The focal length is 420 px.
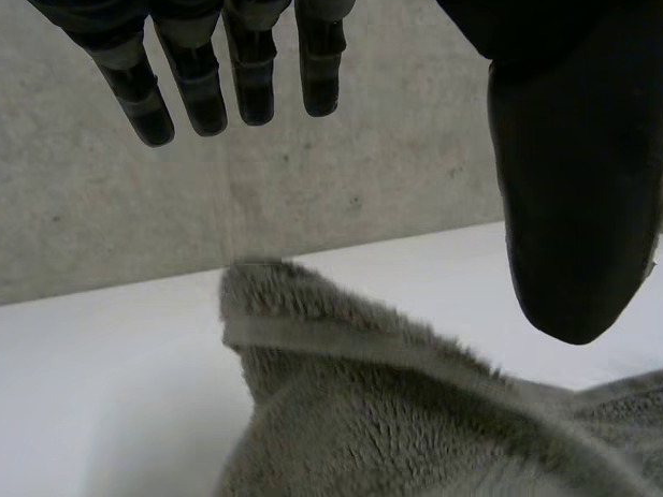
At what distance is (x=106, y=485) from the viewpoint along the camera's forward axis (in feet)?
0.91

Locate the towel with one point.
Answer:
(398, 421)

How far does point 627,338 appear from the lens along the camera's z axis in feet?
1.42

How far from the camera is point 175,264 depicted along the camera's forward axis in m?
0.60

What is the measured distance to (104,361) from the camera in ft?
1.34

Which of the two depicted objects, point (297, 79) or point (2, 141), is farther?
point (297, 79)

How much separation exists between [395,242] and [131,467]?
0.53 metres

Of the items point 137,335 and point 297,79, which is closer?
point 137,335

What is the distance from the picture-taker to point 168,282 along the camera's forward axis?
580 mm

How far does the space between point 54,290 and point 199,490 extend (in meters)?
0.40

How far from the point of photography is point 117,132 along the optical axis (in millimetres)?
538

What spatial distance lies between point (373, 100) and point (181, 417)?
53.4 centimetres

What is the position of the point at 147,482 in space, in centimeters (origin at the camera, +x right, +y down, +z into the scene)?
(-12.3, 15.7, 28.0)

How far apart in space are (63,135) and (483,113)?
0.66m

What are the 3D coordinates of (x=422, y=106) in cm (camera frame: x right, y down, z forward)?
(15.4, -23.9, 71.0)

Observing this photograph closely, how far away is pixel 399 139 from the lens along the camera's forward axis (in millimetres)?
706

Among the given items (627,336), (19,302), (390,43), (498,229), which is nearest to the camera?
(627,336)

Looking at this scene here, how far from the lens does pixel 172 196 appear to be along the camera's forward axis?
581mm
